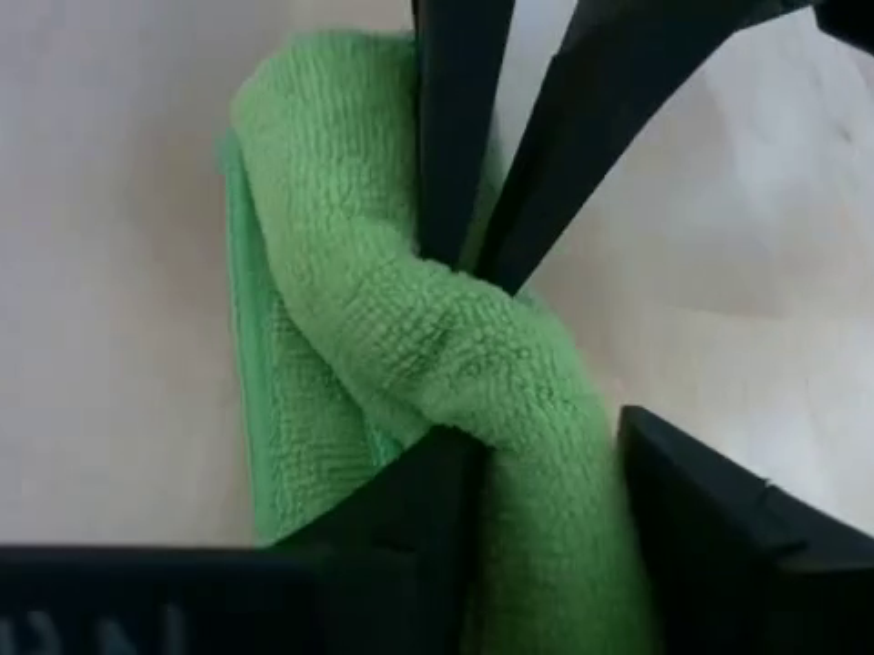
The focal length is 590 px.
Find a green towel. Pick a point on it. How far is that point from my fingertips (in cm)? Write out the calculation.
Where the fingertips would meet: pixel (548, 435), depth ~ 11.0 cm
Green towel: pixel (388, 346), depth ~ 9.7 cm
Ahead = object depth - fingertip depth = 9.7 - 11.0 = -1.3 cm
Right of the fingertips ~ -2.7 cm
Down from the fingertips ~ -1.7 cm
Distance = sqrt(ahead**2 + right**2 + down**2) = sqrt((-1.3)**2 + (-2.7)**2 + (-1.7)**2) = 3.4 cm
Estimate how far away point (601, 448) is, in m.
0.093
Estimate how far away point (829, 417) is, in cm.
16.9
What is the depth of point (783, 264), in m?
0.192
